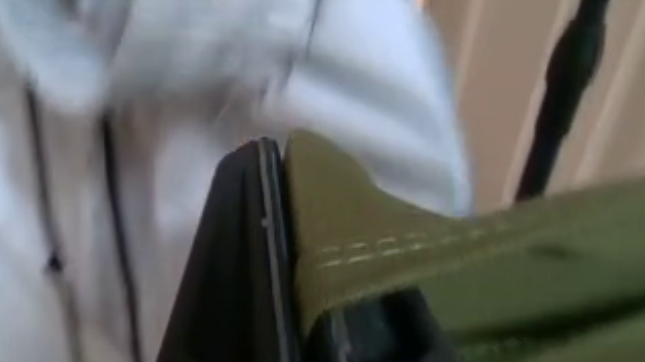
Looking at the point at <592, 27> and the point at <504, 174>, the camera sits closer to the point at <592, 27>.
